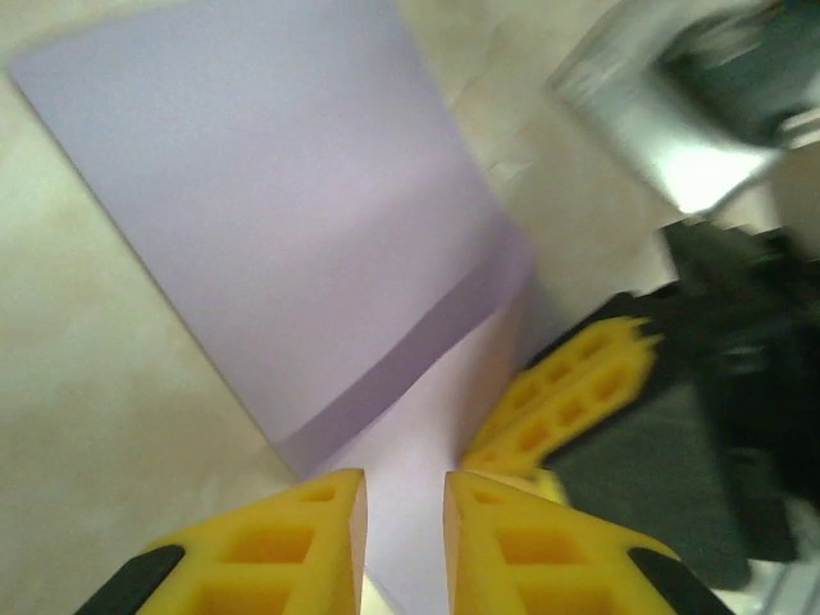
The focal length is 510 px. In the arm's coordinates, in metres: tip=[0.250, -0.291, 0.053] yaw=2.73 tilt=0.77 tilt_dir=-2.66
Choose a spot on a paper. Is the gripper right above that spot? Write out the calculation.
Paper: pixel (282, 218)
Going straight down, the gripper lands at: (324, 462)
Gap right in the image: about -0.013 m
Gap up in the image: about 0.062 m
Image right, in the arm's axes = (cos(yaw), sin(yaw)) = (cos(2.73), sin(2.73)) = (-0.916, 0.400)
Image up, in the arm's axes = (-sin(yaw), cos(yaw)) = (-0.400, -0.916)
Move = gap right * image right + gap up * image up = -0.013 * (-0.916, 0.400) + 0.062 * (-0.400, -0.916) = (-0.013, -0.062) m
Target = tip + move = (0.250, -0.291) + (-0.013, -0.062) = (0.237, -0.353) m
Distance to move = sqrt((-0.013)^2 + (-0.062)^2) = 0.063 m
Lined up (within 0.02 m)? 0.063 >= 0.02, so no
